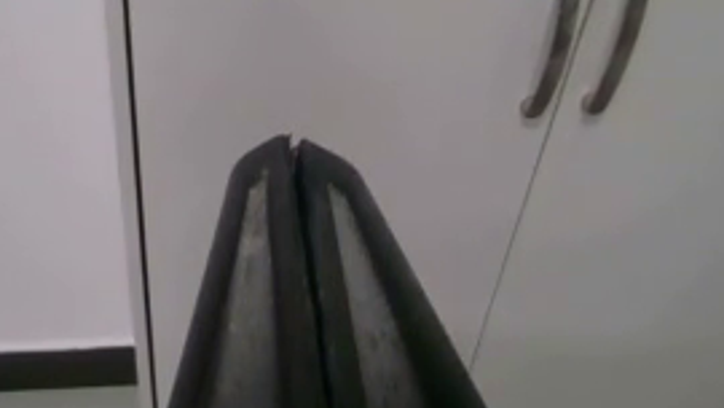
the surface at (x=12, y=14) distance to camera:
0.79 meters
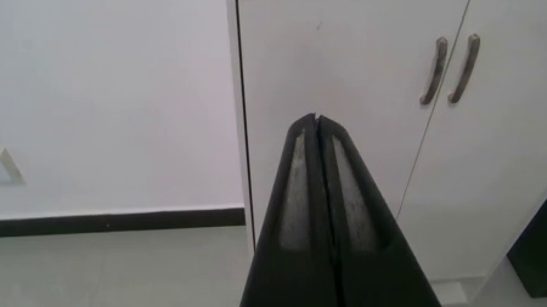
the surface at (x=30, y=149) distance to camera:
0.99 meters
